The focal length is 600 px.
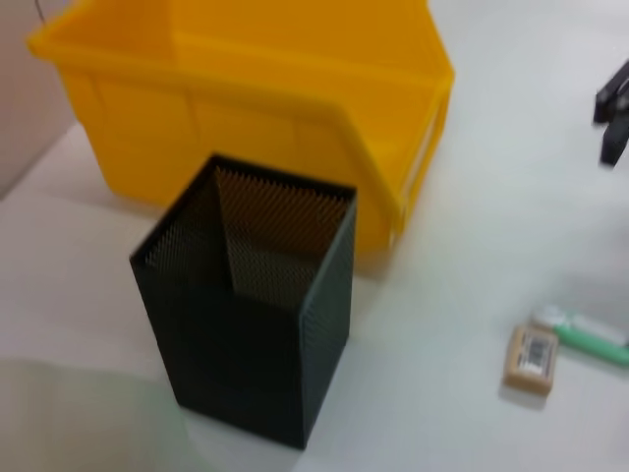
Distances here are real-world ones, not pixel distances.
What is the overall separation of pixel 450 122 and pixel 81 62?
28.1cm

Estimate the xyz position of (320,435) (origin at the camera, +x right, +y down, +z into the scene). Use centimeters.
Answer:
(0.7, 9.8, 29.9)

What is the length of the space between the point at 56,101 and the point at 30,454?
0.956 ft

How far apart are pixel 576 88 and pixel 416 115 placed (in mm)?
175

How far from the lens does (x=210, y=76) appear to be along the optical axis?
1.011 feet

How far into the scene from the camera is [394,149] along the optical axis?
444 mm

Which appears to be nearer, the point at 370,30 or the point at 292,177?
the point at 292,177

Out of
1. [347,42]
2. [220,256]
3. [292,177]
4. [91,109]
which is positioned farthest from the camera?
[347,42]

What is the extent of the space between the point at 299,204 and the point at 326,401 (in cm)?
10.7

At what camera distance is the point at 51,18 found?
1.465 feet

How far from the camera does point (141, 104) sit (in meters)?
0.344

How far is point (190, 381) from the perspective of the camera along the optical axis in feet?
0.933

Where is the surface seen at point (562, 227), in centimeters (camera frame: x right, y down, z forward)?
(16.7, -0.7, 39.4)

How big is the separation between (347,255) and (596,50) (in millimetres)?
408

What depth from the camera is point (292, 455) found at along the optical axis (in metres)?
0.292

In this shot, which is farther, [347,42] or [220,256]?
[347,42]

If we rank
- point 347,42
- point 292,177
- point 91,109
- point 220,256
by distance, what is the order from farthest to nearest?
point 347,42 > point 91,109 > point 220,256 > point 292,177

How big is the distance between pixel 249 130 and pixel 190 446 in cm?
16.7

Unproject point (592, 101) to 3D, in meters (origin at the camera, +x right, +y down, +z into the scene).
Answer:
(0.231, -0.111, 0.491)

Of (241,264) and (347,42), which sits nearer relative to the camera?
(241,264)

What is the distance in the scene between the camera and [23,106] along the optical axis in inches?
17.19

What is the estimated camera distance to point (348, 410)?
30.7 cm

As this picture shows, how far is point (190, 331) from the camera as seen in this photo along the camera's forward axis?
25.2 centimetres
